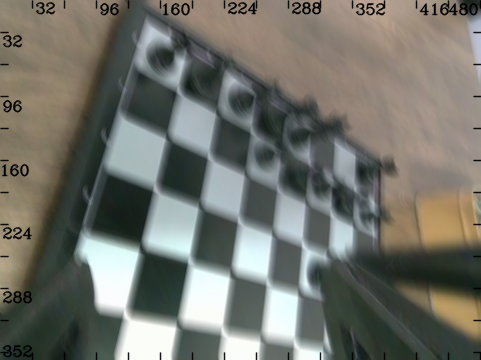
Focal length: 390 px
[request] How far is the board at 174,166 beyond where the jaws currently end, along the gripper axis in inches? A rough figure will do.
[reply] 5 inches
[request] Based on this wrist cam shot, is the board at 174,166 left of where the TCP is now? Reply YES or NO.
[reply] YES
